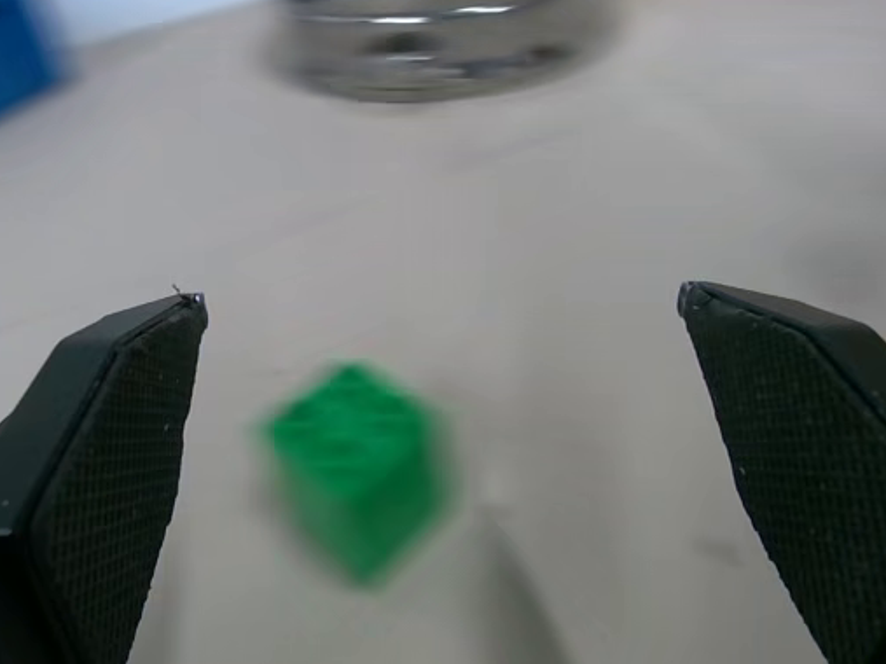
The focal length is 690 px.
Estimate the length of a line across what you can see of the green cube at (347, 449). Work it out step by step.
Actual size ≈ 4.1 cm
Opposite edges: (297, 397), (424, 530)
Apparent size = √((424 - 297)² + (530 - 397)²) = 184 px
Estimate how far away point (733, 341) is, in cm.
8.8
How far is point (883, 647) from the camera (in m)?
0.062
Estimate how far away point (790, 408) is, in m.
0.076
